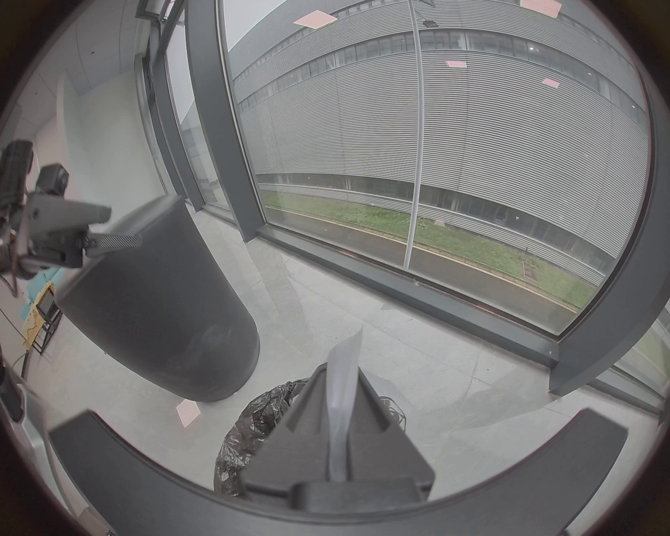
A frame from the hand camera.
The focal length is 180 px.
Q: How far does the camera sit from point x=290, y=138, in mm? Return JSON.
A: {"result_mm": 551}
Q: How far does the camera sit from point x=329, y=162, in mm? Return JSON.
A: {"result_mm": 524}
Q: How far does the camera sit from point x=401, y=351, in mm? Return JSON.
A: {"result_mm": 430}
